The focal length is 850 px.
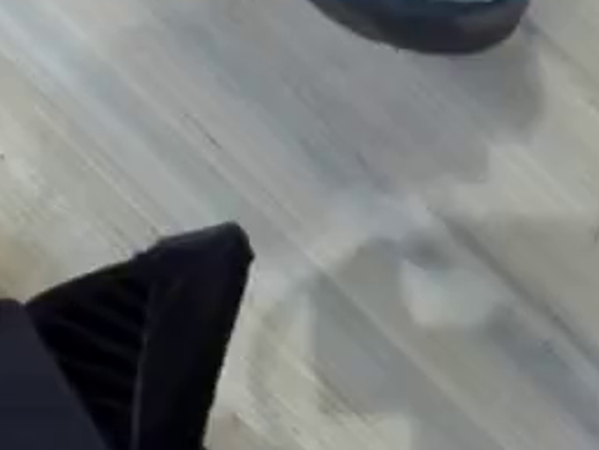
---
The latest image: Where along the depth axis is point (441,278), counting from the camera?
39.1 centimetres
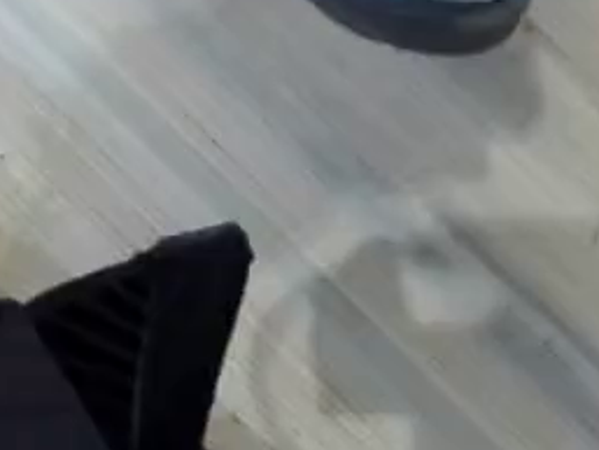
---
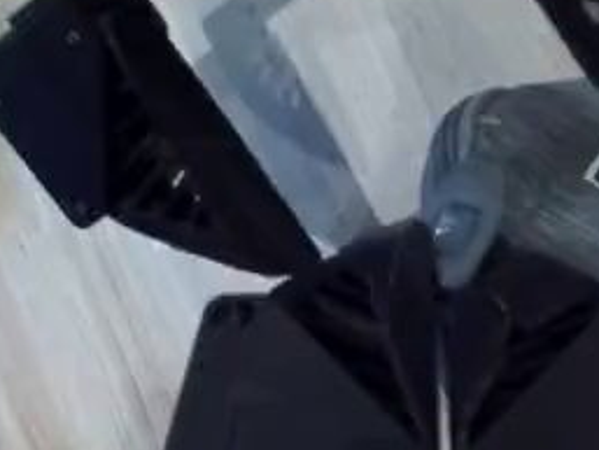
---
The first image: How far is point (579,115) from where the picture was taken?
37.4 centimetres
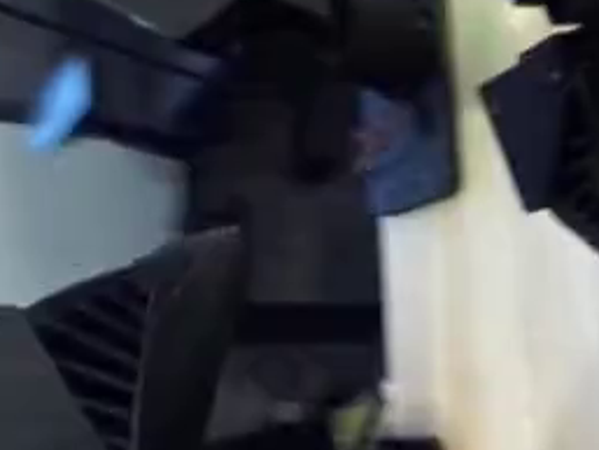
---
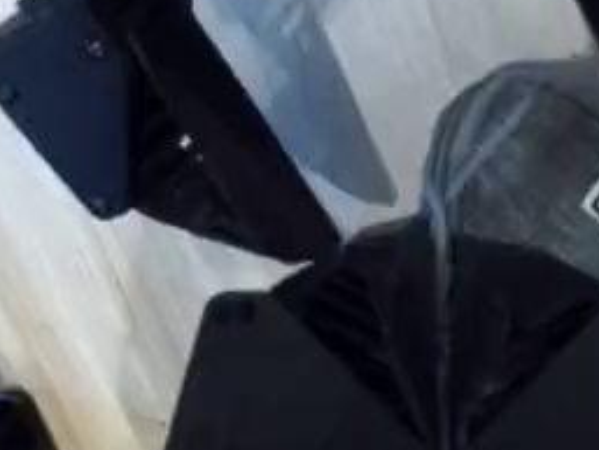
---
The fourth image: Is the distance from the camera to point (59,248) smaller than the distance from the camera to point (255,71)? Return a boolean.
false
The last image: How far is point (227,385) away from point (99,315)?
22.7 centimetres
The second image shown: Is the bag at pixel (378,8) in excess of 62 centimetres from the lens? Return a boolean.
false
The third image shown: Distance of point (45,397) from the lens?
37.7 centimetres
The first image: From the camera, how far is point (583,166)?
37.6 centimetres
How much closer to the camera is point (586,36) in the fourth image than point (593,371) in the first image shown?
10.0 centimetres
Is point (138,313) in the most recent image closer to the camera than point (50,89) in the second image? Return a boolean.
true
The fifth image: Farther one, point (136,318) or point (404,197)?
point (136,318)
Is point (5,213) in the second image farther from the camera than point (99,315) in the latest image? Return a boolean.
true
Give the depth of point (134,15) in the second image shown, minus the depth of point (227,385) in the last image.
25.6 centimetres
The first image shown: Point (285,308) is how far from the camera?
40.5 centimetres
